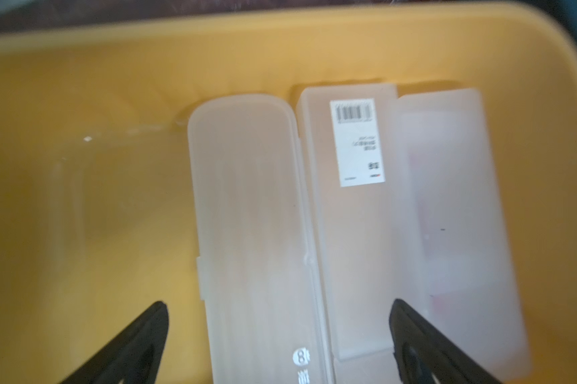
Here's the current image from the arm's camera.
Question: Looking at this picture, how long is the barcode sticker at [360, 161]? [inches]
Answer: 2.2 in

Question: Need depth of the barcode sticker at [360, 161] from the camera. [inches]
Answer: 6.1 in

